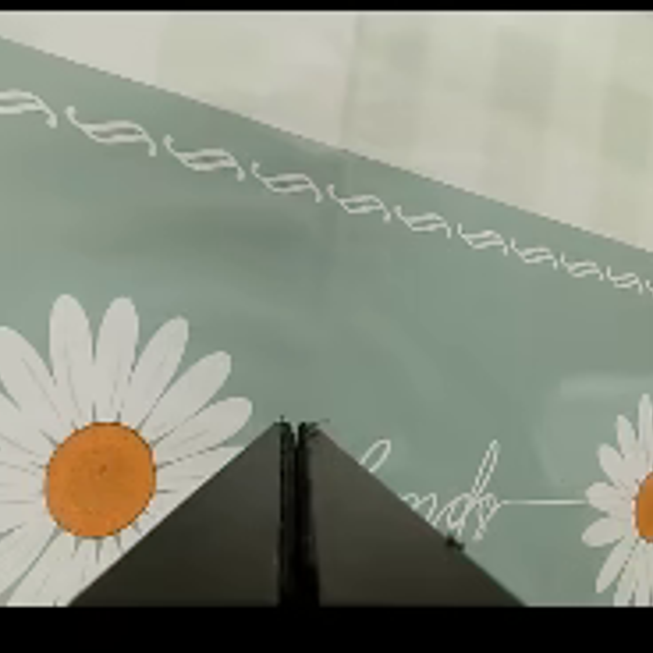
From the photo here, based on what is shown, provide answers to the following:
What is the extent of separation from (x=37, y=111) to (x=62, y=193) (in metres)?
0.026

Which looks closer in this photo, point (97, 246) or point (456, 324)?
point (97, 246)

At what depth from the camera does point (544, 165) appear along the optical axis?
401mm

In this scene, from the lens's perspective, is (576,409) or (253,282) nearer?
(253,282)

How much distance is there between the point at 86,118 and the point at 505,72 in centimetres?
19.8

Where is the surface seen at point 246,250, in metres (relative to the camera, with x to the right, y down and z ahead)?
(-0.029, -0.028, 0.308)

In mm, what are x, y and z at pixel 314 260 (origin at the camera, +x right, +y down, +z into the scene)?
(-5, -25, 326)

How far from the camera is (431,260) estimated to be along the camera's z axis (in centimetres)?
36.2

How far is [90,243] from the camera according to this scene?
27.3 cm

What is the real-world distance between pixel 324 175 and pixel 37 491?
15.5 cm

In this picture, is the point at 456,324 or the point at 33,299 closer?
the point at 33,299

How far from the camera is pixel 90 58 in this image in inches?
10.69

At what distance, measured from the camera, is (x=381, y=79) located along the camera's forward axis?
34.2 cm

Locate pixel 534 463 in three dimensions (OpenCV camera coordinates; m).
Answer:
(0.098, 0.064, 0.403)

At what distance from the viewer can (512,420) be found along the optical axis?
394 mm

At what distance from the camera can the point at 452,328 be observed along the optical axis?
37.0 centimetres

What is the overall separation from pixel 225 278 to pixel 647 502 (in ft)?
0.921

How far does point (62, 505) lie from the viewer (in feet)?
0.885

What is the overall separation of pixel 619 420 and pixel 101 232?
289 mm

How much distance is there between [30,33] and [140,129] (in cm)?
4.4

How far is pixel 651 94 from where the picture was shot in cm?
44.6
